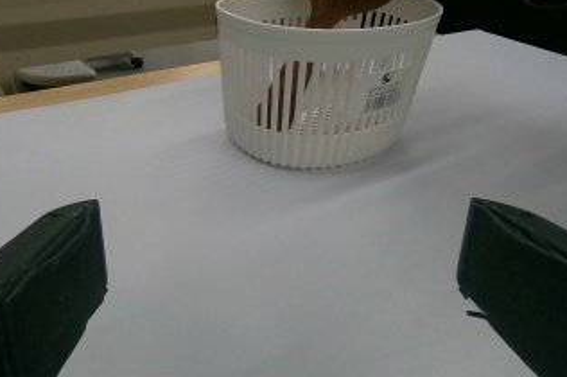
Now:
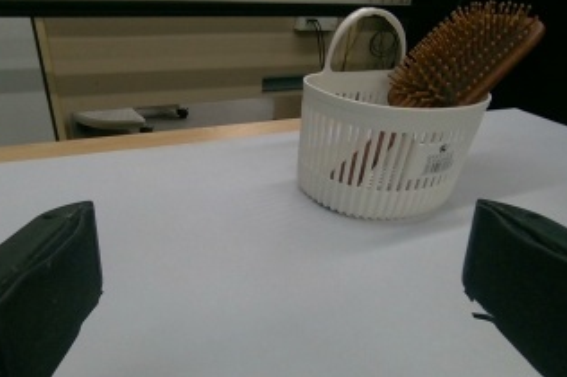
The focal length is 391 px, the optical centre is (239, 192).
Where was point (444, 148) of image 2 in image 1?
[387, 77]
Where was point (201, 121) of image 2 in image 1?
[158, 69]
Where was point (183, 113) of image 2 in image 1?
[138, 63]
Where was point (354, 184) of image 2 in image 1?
[284, 129]
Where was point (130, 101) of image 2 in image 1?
[73, 52]
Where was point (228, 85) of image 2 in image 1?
[180, 26]
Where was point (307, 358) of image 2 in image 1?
[217, 354]
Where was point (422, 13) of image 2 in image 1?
out of view
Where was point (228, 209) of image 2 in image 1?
[143, 171]
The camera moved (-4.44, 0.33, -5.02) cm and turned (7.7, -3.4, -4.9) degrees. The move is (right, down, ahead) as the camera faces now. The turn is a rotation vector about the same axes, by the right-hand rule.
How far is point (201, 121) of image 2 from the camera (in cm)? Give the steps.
Match in image 1: (158, 69)
Lens distortion: small
With the camera's turn undone = (158, 69) rotated by (-7.7, 3.4, 4.9) degrees = (192, 120)
Parallax in x = 192 - 201 = -9 px, too small to triangulate
Depth ~ 221.8 cm
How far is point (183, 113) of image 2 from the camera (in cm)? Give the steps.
Match in image 1: (138, 63)
Lens distortion: small
With the camera's turn undone = (138, 63) rotated by (-7.7, 3.4, 4.9) degrees = (174, 114)
Parallax in x = 174 - 183 = -9 px, too small to triangulate
Depth ~ 228.1 cm
